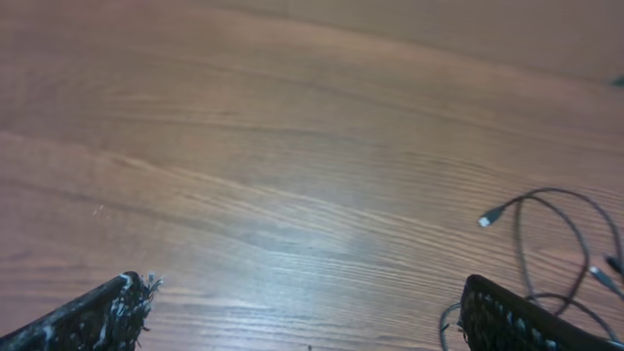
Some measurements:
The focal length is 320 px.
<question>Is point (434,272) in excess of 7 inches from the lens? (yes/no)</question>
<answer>Yes.</answer>
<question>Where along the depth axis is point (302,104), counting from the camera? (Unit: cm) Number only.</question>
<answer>55.6</answer>
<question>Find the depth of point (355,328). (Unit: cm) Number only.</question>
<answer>40.9</answer>
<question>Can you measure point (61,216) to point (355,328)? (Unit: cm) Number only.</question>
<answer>43.5</answer>
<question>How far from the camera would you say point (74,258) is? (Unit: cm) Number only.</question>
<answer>42.2</answer>
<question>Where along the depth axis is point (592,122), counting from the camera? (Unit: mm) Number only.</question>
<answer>585</answer>
